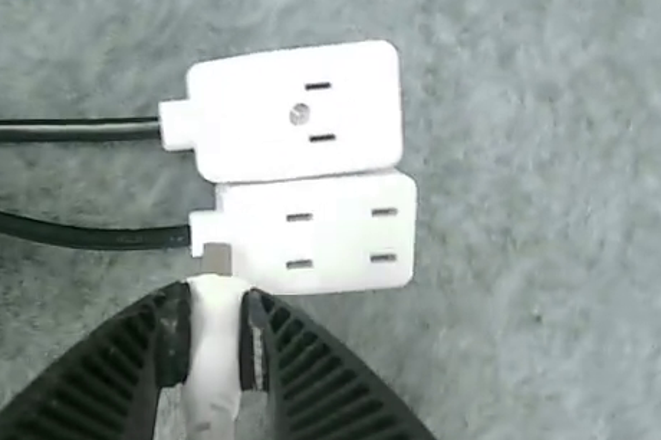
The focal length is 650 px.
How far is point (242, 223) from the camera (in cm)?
15.8
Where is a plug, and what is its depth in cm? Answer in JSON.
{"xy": [302, 112], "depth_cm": 15.2}
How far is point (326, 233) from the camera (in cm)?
16.0
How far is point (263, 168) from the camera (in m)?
0.153
